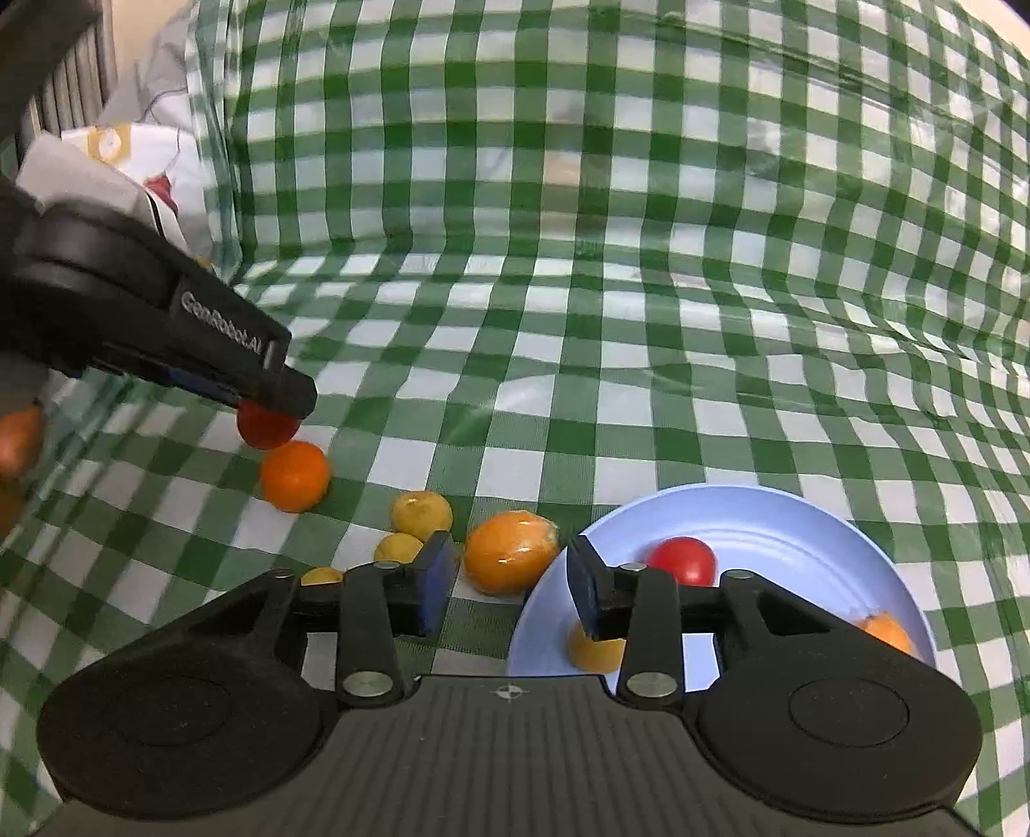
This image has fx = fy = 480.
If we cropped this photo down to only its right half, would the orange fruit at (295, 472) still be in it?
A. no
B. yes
A.
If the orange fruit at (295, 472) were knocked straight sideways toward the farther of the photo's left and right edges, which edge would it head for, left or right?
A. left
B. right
B.
